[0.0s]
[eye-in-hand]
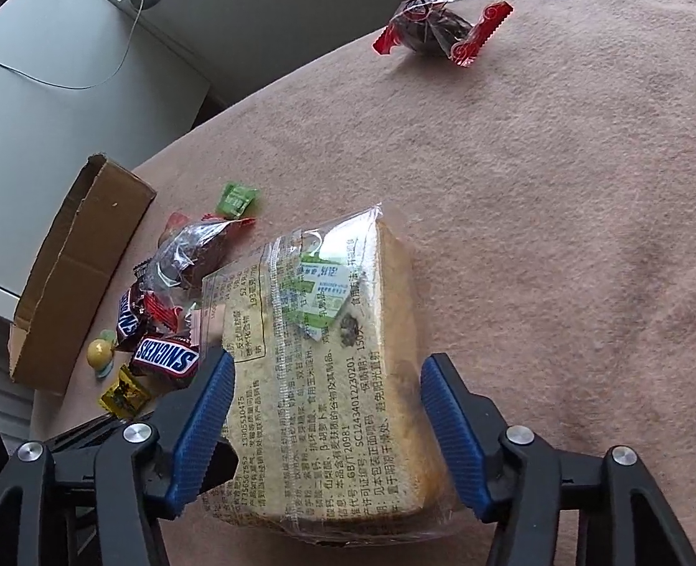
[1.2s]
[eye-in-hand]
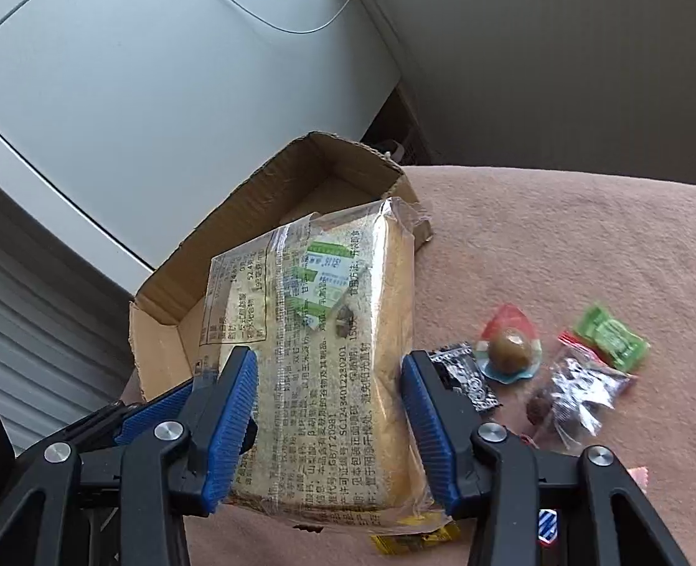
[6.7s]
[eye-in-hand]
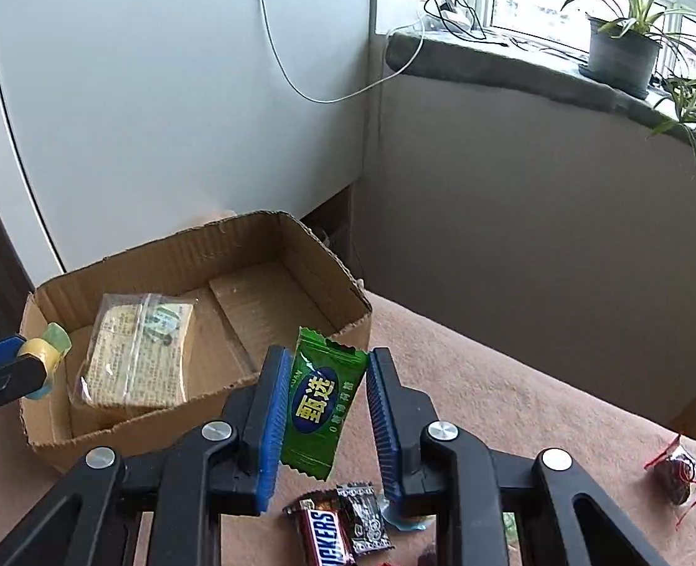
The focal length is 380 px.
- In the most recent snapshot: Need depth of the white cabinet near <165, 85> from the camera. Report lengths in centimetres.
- 34.8 centimetres
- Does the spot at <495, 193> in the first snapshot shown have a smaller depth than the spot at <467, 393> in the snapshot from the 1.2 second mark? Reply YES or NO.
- YES
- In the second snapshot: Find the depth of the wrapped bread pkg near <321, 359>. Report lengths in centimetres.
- 11.8 centimetres
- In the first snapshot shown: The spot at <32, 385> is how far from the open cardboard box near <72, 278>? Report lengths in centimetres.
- 12.7 centimetres
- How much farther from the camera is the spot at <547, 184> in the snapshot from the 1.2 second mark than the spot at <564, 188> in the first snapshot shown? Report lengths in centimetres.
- 13.6 centimetres
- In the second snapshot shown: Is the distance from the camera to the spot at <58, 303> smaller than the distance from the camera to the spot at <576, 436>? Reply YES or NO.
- NO
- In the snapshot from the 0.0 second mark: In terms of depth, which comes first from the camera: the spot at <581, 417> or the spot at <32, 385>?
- the spot at <581, 417>
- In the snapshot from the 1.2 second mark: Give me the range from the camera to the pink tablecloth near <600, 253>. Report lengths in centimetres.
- 21.6 centimetres
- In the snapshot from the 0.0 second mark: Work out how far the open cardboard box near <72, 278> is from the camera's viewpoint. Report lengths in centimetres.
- 30.0 centimetres
